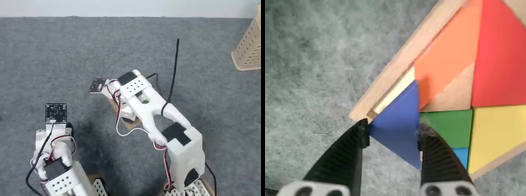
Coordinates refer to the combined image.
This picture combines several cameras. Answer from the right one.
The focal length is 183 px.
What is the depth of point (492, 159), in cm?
14.7
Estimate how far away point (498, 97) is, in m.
0.117
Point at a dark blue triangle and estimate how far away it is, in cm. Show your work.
Pixel: (397, 123)
Opposite edges: (369, 125), (418, 124)
Span in the image = sqrt((418 - 369)**2 + (125 - 124)**2) = 49 px
True span ~ 3.4 cm
Depth = focal length * true span / span in the image = 183 * 3.4 / 49 = 12.7 cm
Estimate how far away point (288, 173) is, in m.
0.188
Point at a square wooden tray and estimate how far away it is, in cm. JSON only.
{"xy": [403, 55], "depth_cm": 10.9}
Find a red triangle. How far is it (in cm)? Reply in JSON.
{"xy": [499, 61], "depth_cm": 10.5}
